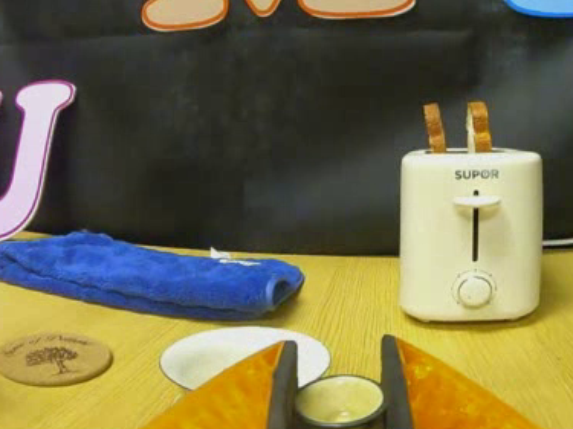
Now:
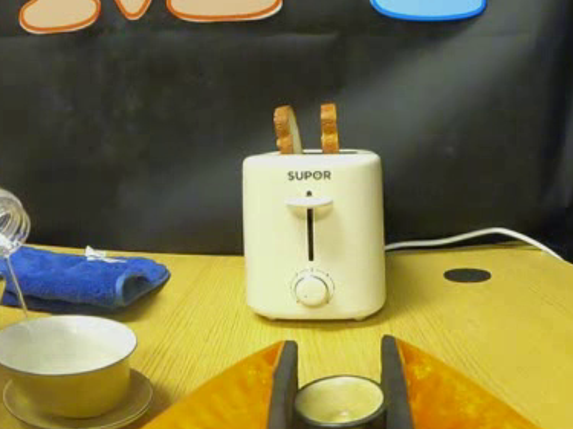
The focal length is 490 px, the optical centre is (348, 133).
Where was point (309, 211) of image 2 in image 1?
[475, 211]
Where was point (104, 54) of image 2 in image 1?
[232, 52]
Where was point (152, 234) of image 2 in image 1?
[279, 235]
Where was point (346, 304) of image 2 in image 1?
[505, 305]
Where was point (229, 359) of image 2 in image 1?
hidden
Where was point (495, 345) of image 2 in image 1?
out of view
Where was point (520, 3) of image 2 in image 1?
out of view
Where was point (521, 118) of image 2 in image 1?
out of view
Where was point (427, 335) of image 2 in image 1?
out of view
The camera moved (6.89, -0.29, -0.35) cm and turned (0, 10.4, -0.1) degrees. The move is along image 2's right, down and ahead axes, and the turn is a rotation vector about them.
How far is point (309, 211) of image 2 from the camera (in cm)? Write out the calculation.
Match in image 1: (475, 211)
Lens distortion: too large to triangulate
Depth ≈ 42.4 cm
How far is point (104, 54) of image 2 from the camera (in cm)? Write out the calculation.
Match in image 1: (232, 52)
Lens distortion: too large to triangulate
Depth ≈ 64.3 cm
